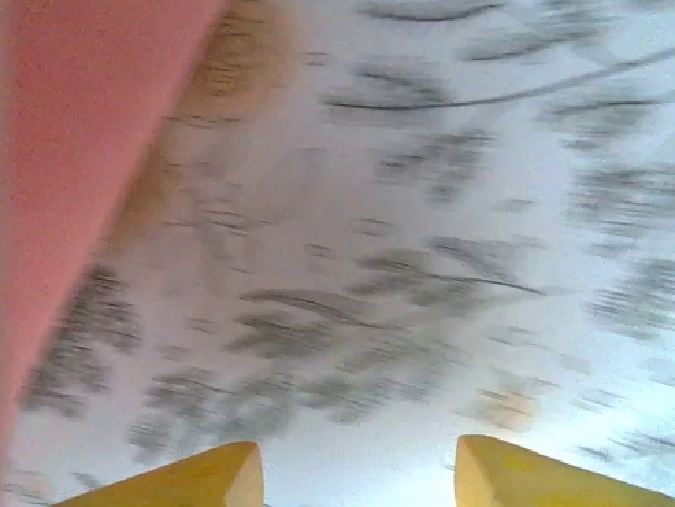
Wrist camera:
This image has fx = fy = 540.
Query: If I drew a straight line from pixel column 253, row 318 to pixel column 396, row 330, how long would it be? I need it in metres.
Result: 0.033 metres
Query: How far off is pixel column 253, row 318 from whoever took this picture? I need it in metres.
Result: 0.125 metres
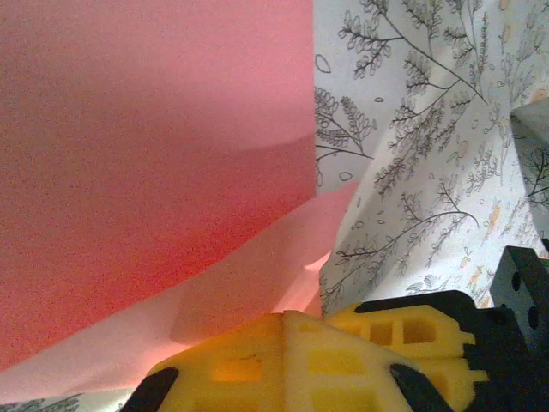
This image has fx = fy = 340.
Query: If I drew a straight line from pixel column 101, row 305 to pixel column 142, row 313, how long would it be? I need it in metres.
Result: 0.010 metres
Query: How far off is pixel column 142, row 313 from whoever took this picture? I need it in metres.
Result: 0.080 metres
